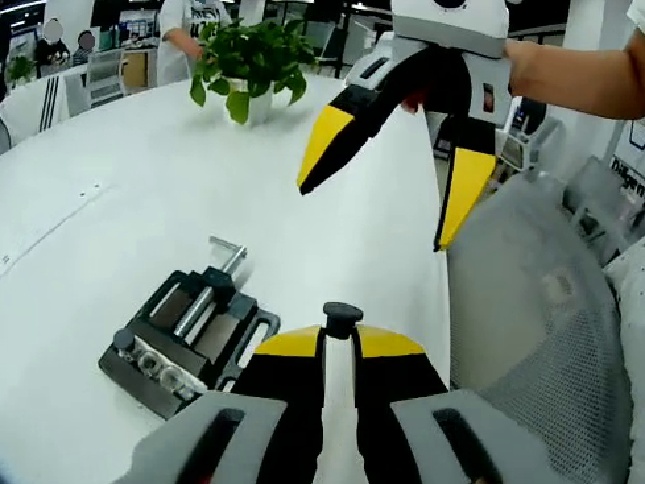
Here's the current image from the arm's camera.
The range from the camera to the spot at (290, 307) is 29 cm.
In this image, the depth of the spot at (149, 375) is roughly 16 cm.
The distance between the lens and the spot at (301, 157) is 58 cm.
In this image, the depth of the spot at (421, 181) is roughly 59 cm.
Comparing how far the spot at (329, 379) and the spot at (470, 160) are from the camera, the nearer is the spot at (470, 160).
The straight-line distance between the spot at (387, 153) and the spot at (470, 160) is 61 cm.
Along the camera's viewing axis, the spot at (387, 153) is 68 cm out.
